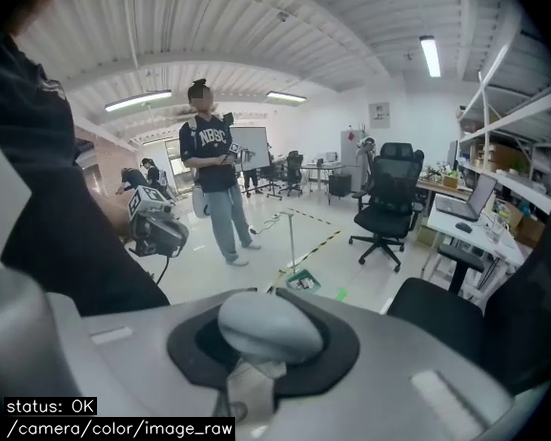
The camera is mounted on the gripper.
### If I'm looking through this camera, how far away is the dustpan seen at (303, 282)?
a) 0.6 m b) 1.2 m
b

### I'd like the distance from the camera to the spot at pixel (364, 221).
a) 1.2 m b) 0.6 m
a

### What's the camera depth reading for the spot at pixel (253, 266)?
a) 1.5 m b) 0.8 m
a

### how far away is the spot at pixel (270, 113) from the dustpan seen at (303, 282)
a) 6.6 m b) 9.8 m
a

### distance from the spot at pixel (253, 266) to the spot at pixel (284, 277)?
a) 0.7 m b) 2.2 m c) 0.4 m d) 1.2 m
c

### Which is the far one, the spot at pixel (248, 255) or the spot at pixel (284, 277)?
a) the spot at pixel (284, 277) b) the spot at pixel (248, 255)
b

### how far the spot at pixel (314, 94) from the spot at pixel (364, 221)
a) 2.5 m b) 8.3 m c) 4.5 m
c

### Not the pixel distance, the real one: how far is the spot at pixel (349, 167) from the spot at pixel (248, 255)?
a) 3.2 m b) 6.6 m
a

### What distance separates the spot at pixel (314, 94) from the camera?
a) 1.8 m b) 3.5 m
b

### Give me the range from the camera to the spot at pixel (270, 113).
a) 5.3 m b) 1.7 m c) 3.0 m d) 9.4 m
a

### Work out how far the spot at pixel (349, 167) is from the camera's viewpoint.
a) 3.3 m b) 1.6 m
a

